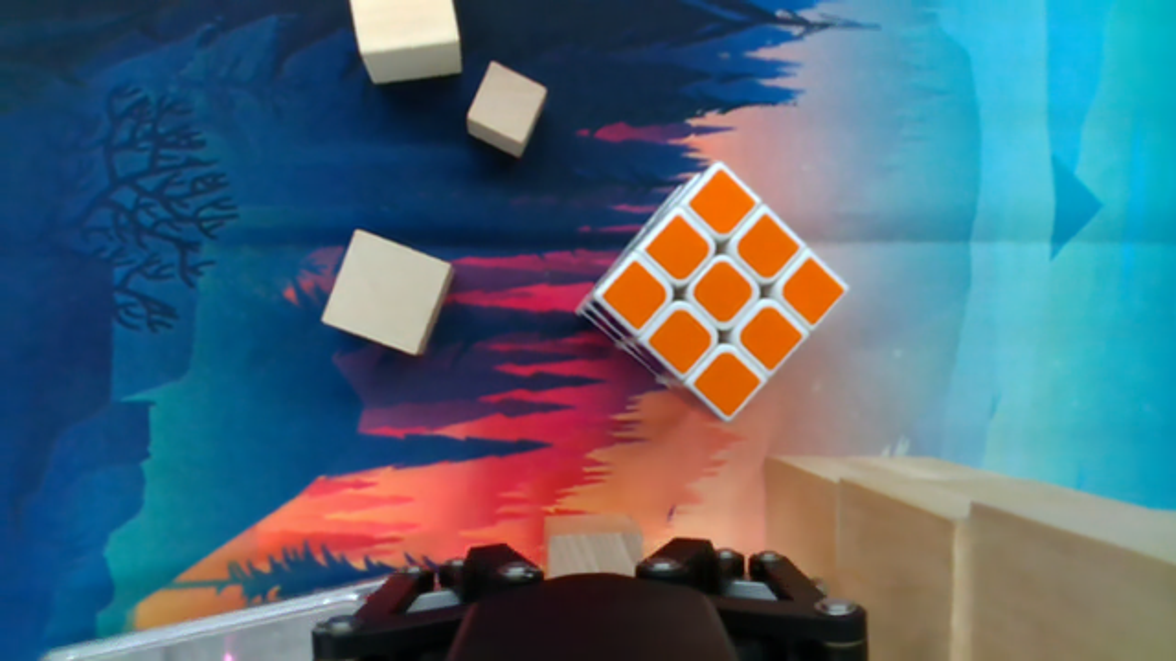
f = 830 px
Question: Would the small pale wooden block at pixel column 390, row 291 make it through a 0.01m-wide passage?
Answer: no

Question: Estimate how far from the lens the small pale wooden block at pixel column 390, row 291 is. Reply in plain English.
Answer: About 0.254m.

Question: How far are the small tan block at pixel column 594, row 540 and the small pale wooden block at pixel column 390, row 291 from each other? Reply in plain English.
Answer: roughly 0.102m

